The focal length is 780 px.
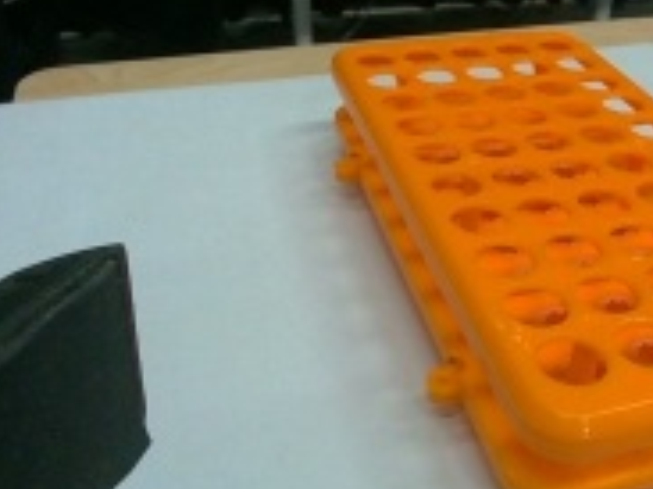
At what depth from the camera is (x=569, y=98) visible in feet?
1.037

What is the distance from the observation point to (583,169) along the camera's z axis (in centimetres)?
27.3

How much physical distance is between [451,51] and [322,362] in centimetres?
17.3

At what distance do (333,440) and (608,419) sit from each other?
0.297ft

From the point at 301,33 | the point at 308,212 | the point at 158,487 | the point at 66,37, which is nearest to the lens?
the point at 158,487

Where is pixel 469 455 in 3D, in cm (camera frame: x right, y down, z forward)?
(4.3, 6.3, 22.9)

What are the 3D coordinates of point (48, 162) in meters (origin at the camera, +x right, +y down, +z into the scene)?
(-0.128, -0.038, 0.384)

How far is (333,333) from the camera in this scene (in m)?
0.278

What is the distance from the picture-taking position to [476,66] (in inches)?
13.89

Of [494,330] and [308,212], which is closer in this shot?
[494,330]

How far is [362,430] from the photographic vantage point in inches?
9.45

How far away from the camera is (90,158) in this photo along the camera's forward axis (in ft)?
1.271

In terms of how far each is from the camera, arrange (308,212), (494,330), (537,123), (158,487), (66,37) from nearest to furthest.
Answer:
1. (494,330)
2. (158,487)
3. (537,123)
4. (308,212)
5. (66,37)

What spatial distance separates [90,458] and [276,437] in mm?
164

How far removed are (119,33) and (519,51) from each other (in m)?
1.718

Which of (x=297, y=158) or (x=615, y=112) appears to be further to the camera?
(x=297, y=158)

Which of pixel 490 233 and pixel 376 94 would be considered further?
pixel 376 94

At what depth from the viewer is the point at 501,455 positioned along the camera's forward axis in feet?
0.667

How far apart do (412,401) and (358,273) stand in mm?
71

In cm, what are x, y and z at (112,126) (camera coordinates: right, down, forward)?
(-10.7, -6.0, 41.5)

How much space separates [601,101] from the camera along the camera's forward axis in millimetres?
313

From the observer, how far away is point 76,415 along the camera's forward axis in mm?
79

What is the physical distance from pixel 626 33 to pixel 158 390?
0.464 m
